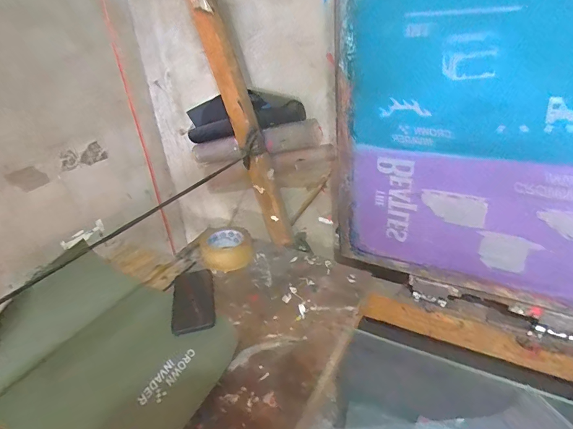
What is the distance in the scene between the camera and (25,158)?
2.362 ft

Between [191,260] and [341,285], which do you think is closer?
[341,285]

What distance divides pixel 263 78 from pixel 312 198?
0.270m

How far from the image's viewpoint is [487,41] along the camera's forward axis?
448mm

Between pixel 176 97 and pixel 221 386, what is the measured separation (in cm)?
68.6

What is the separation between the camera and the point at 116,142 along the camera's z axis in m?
0.857

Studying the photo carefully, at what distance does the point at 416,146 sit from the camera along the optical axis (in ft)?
1.791

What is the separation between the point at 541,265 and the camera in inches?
21.73

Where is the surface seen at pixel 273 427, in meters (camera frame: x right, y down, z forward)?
(-0.018, 0.295, 0.514)

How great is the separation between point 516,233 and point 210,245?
603 mm

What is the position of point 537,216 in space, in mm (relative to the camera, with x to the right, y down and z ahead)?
(352, 2, 520)

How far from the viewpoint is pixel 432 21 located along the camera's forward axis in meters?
0.461

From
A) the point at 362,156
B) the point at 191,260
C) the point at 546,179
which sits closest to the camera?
the point at 546,179

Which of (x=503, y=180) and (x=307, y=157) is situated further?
(x=307, y=157)

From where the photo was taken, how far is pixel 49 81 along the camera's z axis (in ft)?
2.489

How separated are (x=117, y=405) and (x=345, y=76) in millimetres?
640

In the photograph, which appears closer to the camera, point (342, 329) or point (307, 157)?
point (342, 329)

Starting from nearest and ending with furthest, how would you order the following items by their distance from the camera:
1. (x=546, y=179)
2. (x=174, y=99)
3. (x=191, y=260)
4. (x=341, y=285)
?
(x=546, y=179)
(x=341, y=285)
(x=191, y=260)
(x=174, y=99)

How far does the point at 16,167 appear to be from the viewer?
0.719 meters

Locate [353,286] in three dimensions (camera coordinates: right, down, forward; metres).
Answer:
(0.134, 0.143, 0.738)

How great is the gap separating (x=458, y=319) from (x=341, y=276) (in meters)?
0.230

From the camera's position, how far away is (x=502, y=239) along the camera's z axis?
1.852 feet

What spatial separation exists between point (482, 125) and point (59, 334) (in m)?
0.786
